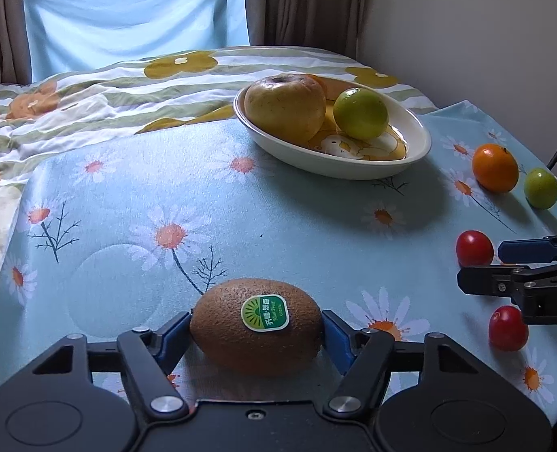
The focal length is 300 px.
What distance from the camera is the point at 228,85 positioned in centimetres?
83.3

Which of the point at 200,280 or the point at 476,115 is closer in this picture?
the point at 200,280

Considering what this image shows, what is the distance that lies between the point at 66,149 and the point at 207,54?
2.154ft

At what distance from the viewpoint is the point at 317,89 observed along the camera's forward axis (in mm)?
242

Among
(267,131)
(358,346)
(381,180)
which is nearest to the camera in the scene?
(358,346)

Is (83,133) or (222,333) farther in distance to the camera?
(83,133)

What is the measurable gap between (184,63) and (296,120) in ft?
3.02

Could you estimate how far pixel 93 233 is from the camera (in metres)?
0.20

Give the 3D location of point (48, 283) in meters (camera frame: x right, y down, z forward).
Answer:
(-0.158, 0.037, 0.161)

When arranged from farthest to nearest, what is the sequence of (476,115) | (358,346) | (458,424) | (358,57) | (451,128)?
(358,57), (476,115), (451,128), (358,346), (458,424)

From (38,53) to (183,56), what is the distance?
853 mm

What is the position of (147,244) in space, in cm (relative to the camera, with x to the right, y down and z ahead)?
(-9.0, 1.2, 19.4)

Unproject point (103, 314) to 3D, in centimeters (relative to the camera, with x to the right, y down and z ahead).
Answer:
(-10.5, 5.2, 15.4)

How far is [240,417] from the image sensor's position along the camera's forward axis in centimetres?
5.5

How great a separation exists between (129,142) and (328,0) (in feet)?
4.79

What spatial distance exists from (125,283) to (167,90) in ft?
2.64

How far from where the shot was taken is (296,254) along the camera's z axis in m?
0.20

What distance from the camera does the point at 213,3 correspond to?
3.925 ft

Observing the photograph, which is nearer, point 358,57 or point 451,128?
point 451,128

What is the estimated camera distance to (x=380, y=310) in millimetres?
175

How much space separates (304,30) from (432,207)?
145.0 centimetres

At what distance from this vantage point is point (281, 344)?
0.390 ft

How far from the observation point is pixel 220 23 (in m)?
1.29
